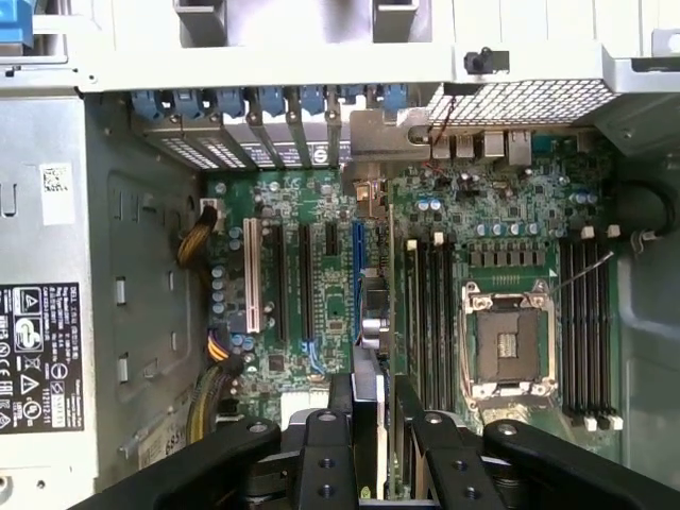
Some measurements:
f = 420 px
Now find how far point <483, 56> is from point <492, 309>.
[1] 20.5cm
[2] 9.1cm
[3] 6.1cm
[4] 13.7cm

1

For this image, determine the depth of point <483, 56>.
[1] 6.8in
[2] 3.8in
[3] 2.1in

1

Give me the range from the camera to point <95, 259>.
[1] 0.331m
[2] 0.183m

2

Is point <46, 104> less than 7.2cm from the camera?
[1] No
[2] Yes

1

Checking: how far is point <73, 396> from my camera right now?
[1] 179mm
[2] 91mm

1

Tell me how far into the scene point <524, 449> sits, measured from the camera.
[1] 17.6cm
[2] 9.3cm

2

